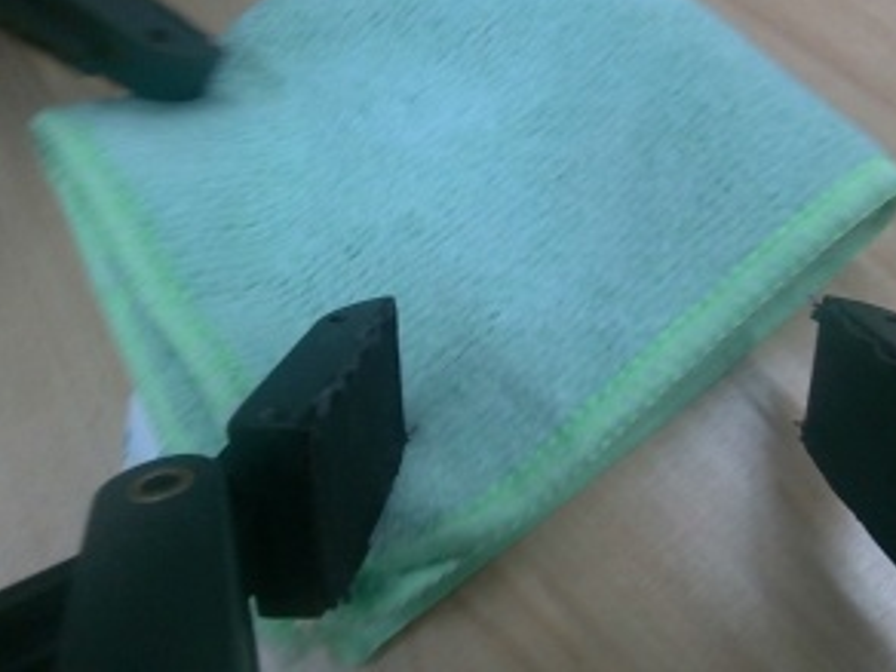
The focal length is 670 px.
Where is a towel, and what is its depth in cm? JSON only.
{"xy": [492, 142], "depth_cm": 12.2}
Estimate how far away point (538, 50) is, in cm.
12.6
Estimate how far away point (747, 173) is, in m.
0.112
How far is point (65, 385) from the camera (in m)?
0.136
